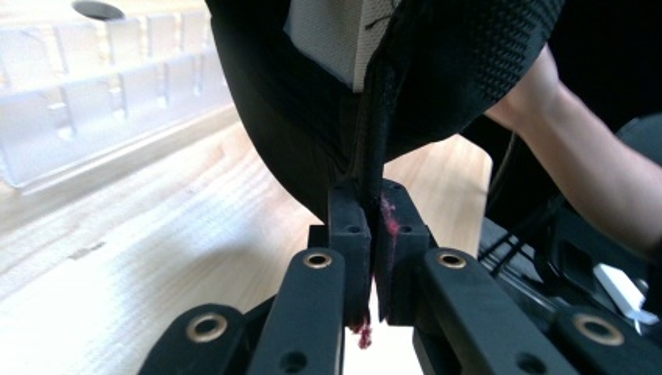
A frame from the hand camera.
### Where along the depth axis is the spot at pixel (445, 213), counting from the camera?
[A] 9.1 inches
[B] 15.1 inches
B

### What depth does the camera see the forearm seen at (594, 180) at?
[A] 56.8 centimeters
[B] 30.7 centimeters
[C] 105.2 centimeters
B

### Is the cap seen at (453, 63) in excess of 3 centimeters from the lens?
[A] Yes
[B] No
A

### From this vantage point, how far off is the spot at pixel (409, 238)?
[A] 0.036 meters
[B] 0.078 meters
B

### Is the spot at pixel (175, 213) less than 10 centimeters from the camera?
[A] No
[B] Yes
A

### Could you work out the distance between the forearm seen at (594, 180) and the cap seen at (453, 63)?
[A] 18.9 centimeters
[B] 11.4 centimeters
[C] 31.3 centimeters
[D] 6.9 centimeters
C

